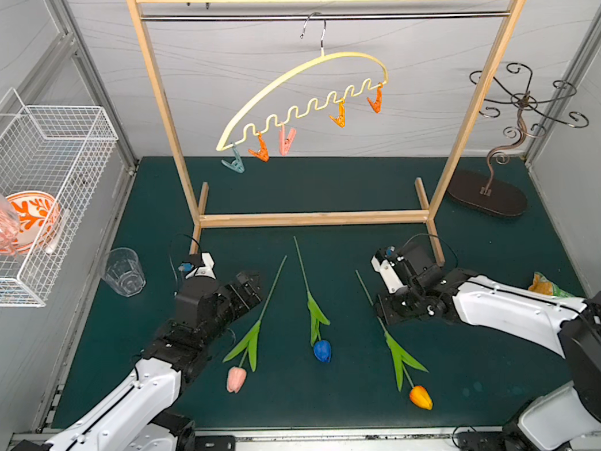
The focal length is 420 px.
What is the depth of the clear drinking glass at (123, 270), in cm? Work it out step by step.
Opposite edges: (123, 246), (123, 294)
Actual span ~ 11.0 cm
Apparent span = 294 - 246 = 48 px
Distance from the camera = focal length * actual span / apparent span = 420 * 11.0 / 48 = 96.2 cm
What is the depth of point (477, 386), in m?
0.835
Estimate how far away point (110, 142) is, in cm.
81.1
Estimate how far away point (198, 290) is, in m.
0.662
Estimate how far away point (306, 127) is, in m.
0.812
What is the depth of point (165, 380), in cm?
57.5
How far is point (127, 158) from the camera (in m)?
1.243
